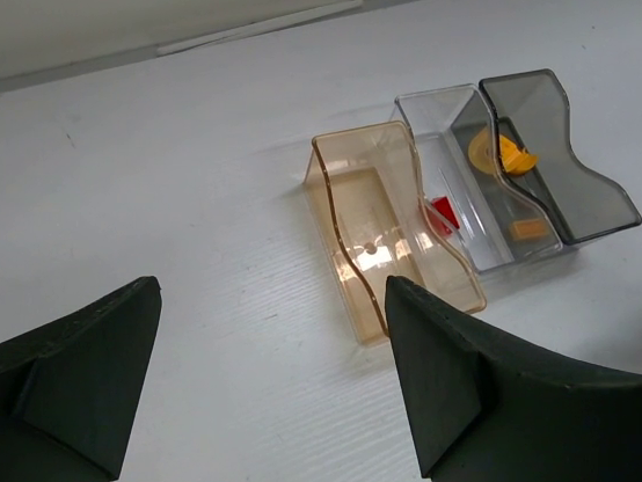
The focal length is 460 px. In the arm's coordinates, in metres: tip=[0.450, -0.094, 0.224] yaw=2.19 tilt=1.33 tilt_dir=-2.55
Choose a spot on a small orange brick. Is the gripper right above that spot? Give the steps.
Small orange brick: pixel (527, 229)
Spot straight below the gripper: (244, 377)
Offset right in the picture ≈ 0.244 m
Offset up in the picture ≈ 0.126 m
Picture right, in the arm's axes = (cos(yaw), sin(yaw)) = (cos(2.19), sin(2.19)) = (-0.580, 0.814)
Picture up, in the arm's axes = (-sin(yaw), cos(yaw)) = (-0.814, -0.580)
Move = offset right * picture right + offset up * picture up = 0.244 * (-0.580, 0.814) + 0.126 * (-0.814, -0.580) = (-0.244, 0.126) m
Target = tip + move = (0.450, -0.094) + (-0.244, 0.126) = (0.206, 0.032) m
Distance to move = sqrt((-0.244)^2 + 0.126^2) = 0.275 m
Lined up (within 0.02 m)? 0.275 >= 0.02, so no
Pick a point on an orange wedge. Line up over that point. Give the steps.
Orange wedge: pixel (517, 161)
Spot straight below the gripper: (244, 377)
Offset right in the picture ≈ 0.246 m
Offset up in the picture ≈ 0.194 m
Picture right, in the arm's axes = (cos(yaw), sin(yaw)) = (cos(2.19), sin(2.19)) = (-0.580, 0.814)
Picture up, in the arm's axes = (-sin(yaw), cos(yaw)) = (-0.814, -0.580)
Move = offset right * picture right + offset up * picture up = 0.246 * (-0.580, 0.814) + 0.194 * (-0.814, -0.580) = (-0.301, 0.088) m
Target = tip + move = (0.450, -0.094) + (-0.301, 0.088) = (0.149, -0.006) m
Distance to move = sqrt((-0.301)^2 + 0.088^2) = 0.314 m
Lined up before the move (within 0.02 m)? 0.314 >= 0.02, so no
